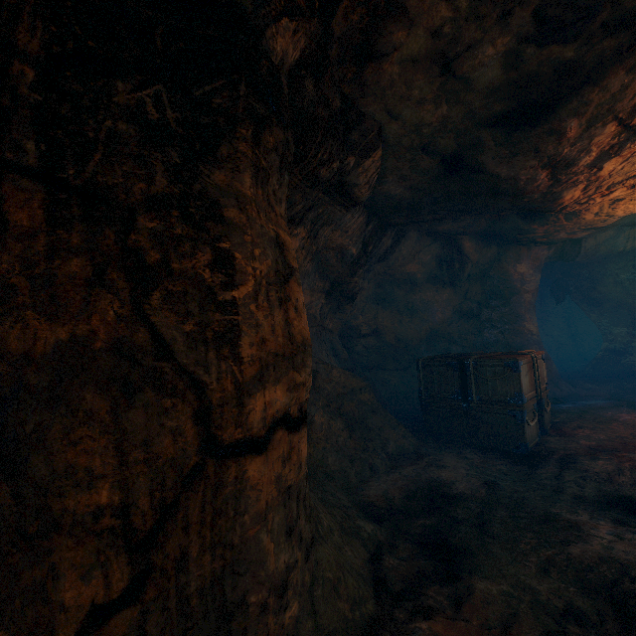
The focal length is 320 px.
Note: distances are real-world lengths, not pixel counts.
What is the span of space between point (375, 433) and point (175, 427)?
502cm

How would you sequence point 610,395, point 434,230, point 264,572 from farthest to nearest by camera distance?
point 610,395 > point 434,230 > point 264,572

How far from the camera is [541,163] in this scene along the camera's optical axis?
4.88 m

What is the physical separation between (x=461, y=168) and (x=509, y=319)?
704cm

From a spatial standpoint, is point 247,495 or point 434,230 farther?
point 434,230

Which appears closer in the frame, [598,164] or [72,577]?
[72,577]

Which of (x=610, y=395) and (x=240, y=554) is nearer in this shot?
(x=240, y=554)

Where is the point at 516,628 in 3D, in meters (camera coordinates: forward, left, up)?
(2.35, -1.46, -2.29)

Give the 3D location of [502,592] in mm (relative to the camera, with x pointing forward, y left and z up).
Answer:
(2668, -1547, -2305)

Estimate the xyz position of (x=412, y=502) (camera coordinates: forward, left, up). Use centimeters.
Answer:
(438, -131, -254)

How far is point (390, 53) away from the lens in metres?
3.26

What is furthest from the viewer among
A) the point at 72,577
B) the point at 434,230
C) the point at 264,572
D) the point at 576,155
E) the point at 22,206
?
the point at 434,230

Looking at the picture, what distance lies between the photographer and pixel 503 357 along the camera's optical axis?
247 inches

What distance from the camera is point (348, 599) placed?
2.46m

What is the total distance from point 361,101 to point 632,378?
14393mm

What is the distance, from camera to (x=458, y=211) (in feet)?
25.0

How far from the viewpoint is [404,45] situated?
319 centimetres

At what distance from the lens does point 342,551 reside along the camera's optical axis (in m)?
2.96

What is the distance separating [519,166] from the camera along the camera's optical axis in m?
4.99

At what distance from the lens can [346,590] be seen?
8.21 ft

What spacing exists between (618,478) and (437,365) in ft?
10.5

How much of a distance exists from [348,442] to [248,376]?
13.7ft

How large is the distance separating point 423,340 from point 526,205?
538 cm
